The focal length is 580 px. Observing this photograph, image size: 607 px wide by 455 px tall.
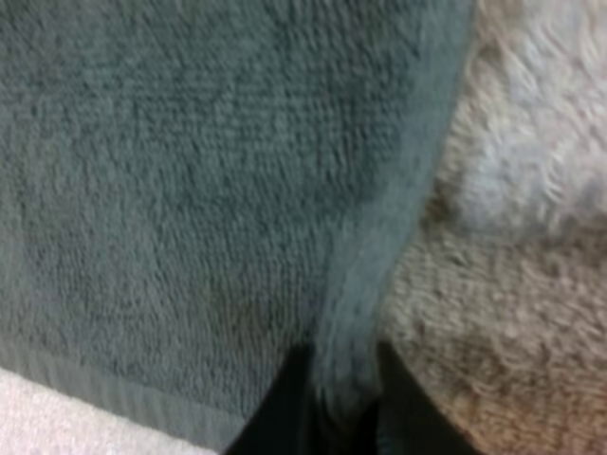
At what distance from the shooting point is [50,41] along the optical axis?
122 millimetres

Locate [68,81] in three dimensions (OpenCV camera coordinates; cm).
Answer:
(-5.2, -3.3, 12.5)

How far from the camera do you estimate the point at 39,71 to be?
127 mm

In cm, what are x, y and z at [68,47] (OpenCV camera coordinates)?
(-5.0, -3.9, 12.1)

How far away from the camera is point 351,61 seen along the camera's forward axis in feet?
0.32

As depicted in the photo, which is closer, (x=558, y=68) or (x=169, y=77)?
(x=558, y=68)

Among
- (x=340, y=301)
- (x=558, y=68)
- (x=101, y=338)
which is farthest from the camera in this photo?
(x=101, y=338)

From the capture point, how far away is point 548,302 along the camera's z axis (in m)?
0.10

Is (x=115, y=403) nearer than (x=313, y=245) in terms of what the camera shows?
No

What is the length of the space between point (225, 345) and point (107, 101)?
0.196 feet

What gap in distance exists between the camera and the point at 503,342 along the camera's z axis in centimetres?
10.2

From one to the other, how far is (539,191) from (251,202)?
0.05 meters

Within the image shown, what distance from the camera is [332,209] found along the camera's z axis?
0.361 ft

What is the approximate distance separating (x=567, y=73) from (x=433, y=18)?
21 mm

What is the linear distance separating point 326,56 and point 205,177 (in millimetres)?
37

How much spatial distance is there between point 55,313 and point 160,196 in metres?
0.06

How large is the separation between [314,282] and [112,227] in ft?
0.17

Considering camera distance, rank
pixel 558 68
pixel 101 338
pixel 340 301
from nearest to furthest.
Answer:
pixel 558 68, pixel 340 301, pixel 101 338

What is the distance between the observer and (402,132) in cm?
9.9

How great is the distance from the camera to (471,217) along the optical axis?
9.7 centimetres

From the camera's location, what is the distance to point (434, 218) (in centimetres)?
10.1

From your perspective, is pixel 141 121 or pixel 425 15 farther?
pixel 141 121

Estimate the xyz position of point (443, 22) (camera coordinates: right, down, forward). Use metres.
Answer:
(0.020, -0.033, 0.089)
